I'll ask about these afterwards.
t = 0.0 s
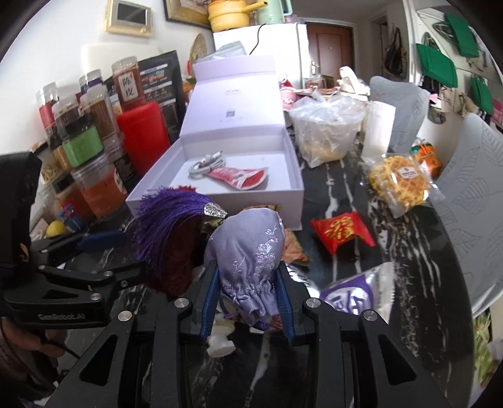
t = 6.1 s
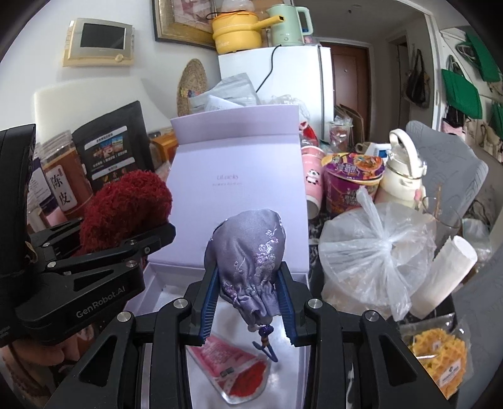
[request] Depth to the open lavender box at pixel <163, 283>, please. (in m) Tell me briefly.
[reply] It's roughly 0.276 m from the lens.
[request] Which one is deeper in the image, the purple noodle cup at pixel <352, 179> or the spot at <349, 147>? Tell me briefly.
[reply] The spot at <349, 147> is deeper.
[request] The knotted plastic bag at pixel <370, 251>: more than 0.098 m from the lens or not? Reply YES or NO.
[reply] YES
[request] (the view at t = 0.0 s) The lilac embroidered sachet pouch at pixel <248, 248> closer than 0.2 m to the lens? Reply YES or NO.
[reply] YES
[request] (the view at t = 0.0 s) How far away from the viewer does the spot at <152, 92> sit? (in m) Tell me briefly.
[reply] 0.363 m.
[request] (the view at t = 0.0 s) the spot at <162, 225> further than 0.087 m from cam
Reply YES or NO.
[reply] YES
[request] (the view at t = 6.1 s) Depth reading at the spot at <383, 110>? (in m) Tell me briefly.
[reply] Depth: 2.181 m.
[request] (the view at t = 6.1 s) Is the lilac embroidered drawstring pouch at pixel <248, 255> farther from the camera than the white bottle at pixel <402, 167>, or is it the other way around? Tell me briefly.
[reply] It would be the white bottle.
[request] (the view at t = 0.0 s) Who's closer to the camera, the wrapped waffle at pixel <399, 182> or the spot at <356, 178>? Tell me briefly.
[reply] The wrapped waffle at pixel <399, 182>, by the look of it.
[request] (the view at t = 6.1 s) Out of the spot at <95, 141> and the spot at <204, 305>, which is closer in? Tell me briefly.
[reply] The spot at <204, 305> sits closer.
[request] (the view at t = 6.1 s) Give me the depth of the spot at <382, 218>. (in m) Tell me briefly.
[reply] Approximately 0.196 m.
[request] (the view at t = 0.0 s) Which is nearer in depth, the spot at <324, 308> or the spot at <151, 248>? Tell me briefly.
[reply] That would be the spot at <324, 308>.
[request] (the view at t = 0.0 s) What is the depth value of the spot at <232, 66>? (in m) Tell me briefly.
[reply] It's 0.409 m away.
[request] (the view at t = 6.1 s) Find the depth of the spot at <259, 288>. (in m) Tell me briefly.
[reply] 0.103 m, roughly.
